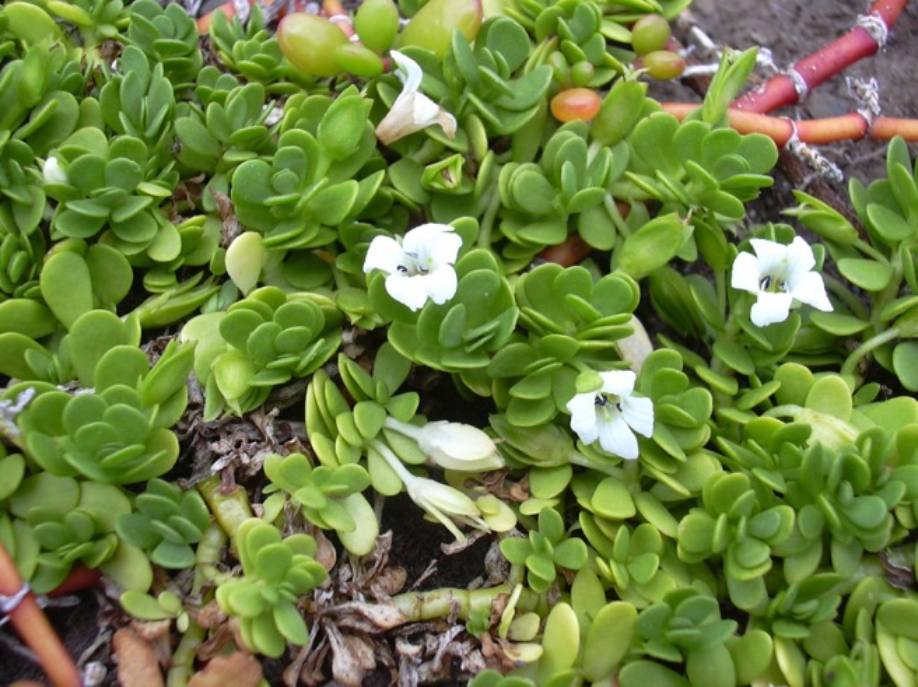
Does the leaf rosette @ (x=112, y=419) stretch wider than 1 cm?
yes
What does the white flower @ (x=452, y=445) measure lengthwise? Measure in centimeters.
approximately 1.5 cm
Would you mind estimating how wide the green stem @ (x=458, y=602) is? Measure in centimeters.
approximately 0.4 cm
Report the depth value at the white petal @ (x=434, y=242). Measure in centimeters.
approximately 16.8 cm
